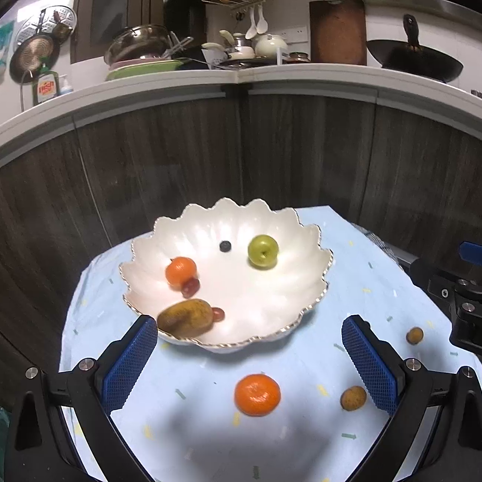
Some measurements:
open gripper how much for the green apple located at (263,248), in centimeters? 4.6
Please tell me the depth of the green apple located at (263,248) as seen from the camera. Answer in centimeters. 33.1
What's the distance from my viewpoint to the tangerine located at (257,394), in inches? 7.2
